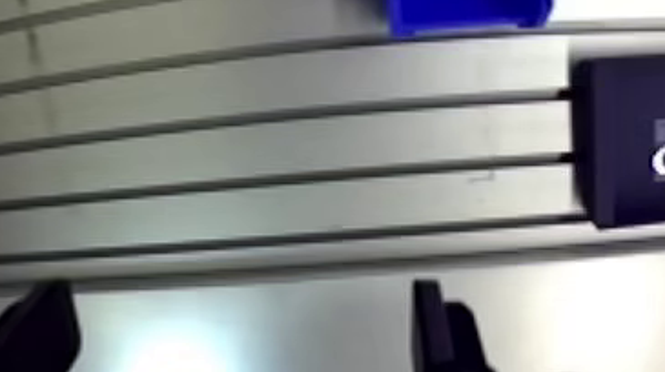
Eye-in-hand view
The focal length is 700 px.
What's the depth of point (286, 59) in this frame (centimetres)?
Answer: Around 50.2 cm
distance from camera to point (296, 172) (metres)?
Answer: Around 0.535 m
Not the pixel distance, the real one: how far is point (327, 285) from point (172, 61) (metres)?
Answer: Around 0.212 m
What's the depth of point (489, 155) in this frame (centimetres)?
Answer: Around 51.5 cm
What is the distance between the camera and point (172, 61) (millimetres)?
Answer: Around 514 mm
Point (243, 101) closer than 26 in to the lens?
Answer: Yep
